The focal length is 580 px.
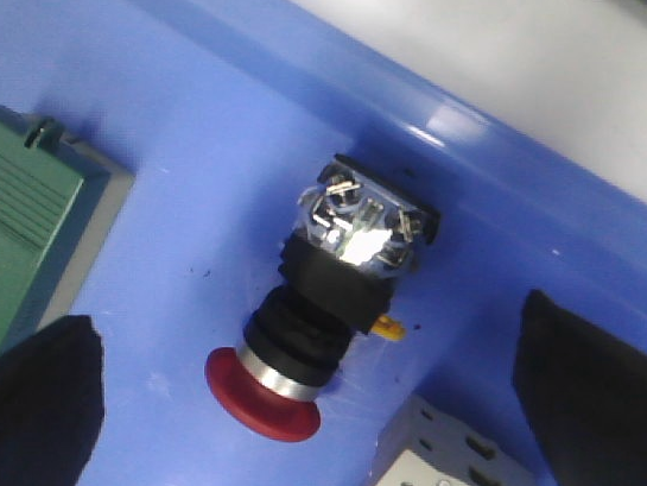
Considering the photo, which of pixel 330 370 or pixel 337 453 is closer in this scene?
pixel 330 370

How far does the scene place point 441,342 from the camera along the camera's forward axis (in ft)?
0.615

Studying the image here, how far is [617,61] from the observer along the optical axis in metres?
0.171

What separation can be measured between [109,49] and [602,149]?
16.3 cm

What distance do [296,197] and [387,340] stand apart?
0.181 ft

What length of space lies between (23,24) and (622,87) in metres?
0.200

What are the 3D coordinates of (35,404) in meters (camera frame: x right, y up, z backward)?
(-0.040, -0.022, -0.081)

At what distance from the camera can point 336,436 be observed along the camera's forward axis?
0.198m

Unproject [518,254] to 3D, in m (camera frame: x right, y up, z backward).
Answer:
(0.059, -0.003, -0.179)

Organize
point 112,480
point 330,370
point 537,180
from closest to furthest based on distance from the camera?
point 537,180
point 330,370
point 112,480

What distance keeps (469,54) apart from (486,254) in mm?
62

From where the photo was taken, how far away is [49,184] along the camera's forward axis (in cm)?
17.7

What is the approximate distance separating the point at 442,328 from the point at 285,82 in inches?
3.59

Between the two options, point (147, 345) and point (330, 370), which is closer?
point (330, 370)

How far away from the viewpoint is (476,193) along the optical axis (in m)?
0.166

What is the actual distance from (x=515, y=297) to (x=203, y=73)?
12.4 cm

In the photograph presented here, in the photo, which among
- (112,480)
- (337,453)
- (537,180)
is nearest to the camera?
(537,180)

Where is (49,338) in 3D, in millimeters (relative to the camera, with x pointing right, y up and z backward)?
(-42, -14, -89)

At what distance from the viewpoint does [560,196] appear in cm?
14.9

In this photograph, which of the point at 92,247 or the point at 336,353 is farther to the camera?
the point at 92,247

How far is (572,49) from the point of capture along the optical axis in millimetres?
173

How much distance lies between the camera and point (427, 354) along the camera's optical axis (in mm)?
189

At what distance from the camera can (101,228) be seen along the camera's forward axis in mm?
200
